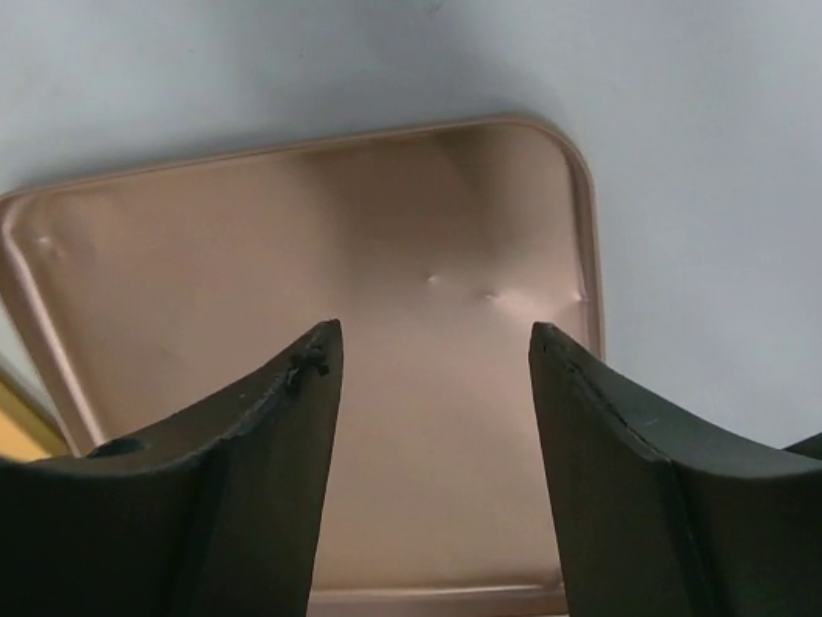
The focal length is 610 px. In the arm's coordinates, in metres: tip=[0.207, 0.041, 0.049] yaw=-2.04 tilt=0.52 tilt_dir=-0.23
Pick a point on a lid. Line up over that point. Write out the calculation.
Lid: at (442, 238)
Where the gripper would land: (453, 279)
Error right in the image ≈ -0.003 m
Error up in the image ≈ 0.013 m
Image right, in the arm's axes = (cos(yaw), sin(yaw)) = (cos(-2.04), sin(-2.04)) = (-0.452, -0.892)
Image up, in the arm's axes = (-sin(yaw), cos(yaw)) = (0.892, -0.452)
Move = error right × image right + error up × image up = -0.003 × (-0.452, -0.892) + 0.013 × (0.892, -0.452) = (0.013, -0.003) m
Goal = tip + move = (0.207, 0.041) + (0.013, -0.003) = (0.220, 0.038) m
Distance to move = √(0.013² + (-0.003)²) = 0.013 m
Lined up already (within 0.02 m)? 0.013 < 0.02, so yes
